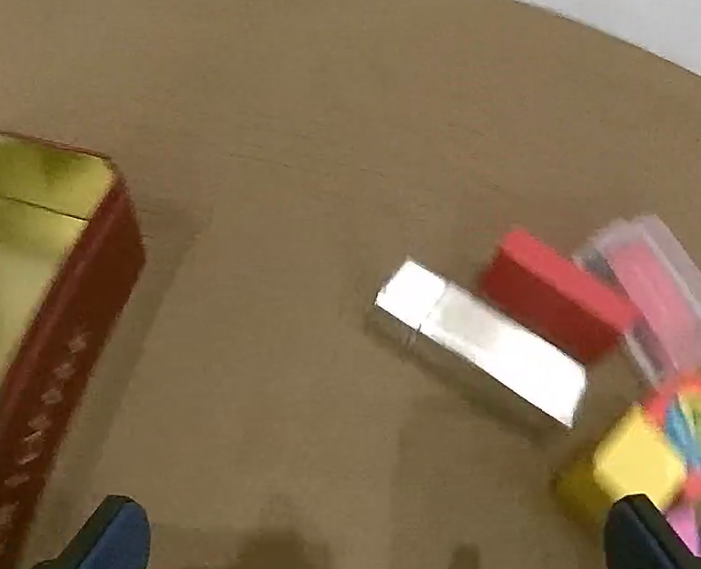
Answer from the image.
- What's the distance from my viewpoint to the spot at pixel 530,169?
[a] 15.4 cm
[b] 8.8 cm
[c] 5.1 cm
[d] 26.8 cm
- [d] 26.8 cm
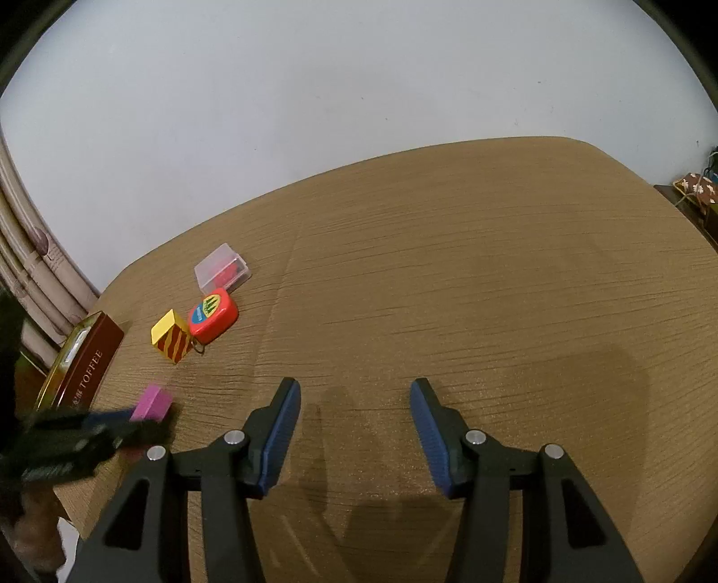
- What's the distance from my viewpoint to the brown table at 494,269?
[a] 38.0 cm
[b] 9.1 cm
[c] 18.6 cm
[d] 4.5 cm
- [c] 18.6 cm
